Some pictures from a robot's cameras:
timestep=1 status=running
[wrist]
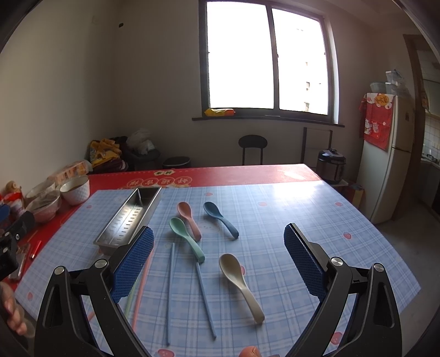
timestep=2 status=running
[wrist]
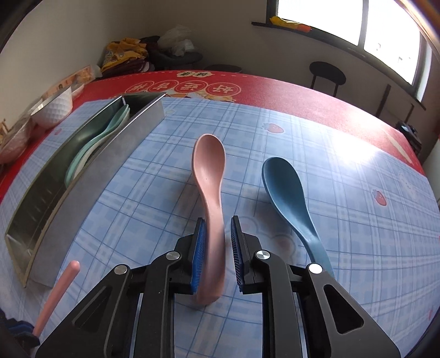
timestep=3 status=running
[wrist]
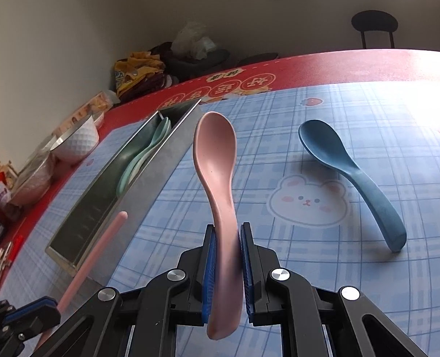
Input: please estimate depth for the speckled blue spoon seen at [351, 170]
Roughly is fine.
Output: 15 centimetres
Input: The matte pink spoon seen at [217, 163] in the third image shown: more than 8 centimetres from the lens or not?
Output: Yes
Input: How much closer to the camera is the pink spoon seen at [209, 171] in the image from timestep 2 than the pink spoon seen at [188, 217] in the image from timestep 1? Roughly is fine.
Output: 29 centimetres
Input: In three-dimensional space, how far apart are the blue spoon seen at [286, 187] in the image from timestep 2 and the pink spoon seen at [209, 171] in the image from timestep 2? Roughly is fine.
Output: 7 centimetres
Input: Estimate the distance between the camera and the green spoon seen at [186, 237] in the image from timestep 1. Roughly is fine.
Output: 35 centimetres
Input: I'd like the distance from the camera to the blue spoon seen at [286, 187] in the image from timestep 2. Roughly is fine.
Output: 14 centimetres
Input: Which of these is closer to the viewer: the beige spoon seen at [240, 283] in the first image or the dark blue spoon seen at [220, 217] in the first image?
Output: The beige spoon
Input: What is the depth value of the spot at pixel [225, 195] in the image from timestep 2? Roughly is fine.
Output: 15 centimetres
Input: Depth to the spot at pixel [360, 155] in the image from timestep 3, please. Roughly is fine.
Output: 18 centimetres
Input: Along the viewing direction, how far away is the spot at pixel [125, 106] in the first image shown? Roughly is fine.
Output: 130 centimetres
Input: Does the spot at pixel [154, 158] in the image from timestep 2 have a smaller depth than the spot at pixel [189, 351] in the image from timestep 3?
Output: No
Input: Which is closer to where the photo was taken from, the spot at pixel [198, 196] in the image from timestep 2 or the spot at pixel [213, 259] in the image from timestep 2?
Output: The spot at pixel [213, 259] in the image from timestep 2
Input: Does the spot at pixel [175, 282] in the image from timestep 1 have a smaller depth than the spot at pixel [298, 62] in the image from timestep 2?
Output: Yes
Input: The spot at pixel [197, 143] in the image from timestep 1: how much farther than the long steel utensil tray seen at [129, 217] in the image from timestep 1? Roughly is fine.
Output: 100 centimetres
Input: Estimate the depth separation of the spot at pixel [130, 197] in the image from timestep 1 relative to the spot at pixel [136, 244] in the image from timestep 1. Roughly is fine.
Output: 40 centimetres
